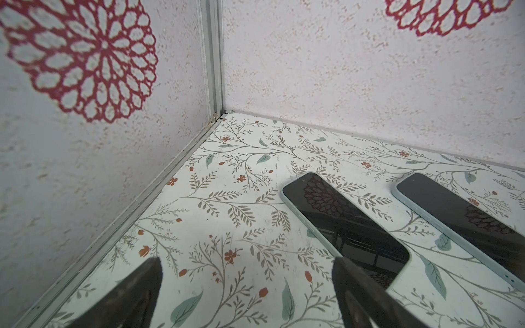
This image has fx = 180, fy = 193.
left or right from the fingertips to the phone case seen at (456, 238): Right
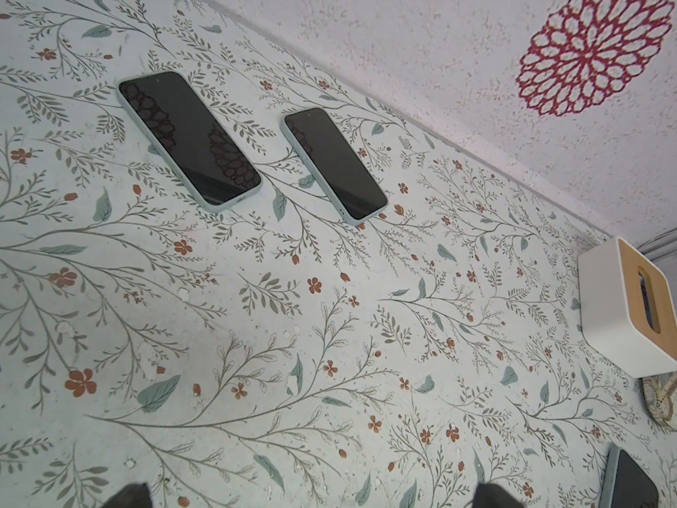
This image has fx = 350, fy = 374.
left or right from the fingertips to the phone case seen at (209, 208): Left
